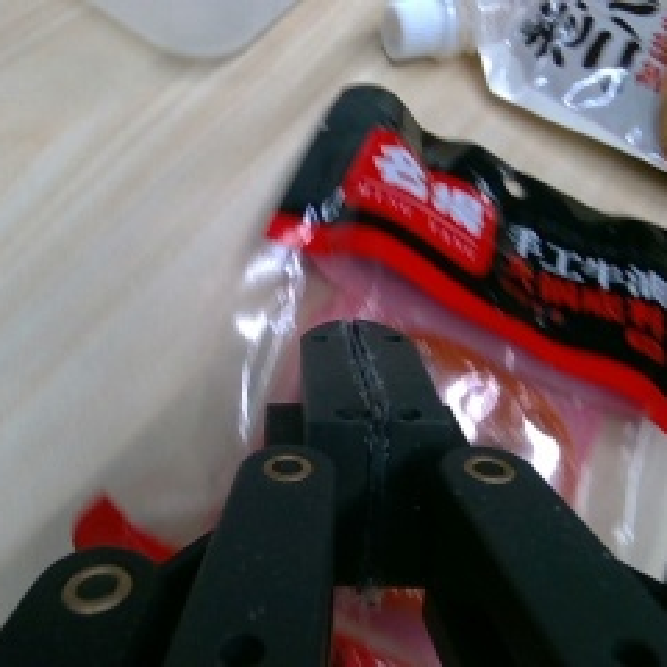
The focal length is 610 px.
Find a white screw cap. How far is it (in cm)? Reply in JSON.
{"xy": [426, 40], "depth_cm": 18.7}
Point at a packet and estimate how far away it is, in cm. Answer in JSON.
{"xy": [626, 70], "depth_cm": 18.4}
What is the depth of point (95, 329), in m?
0.146
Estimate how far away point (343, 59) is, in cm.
19.1
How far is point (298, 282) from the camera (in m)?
0.153
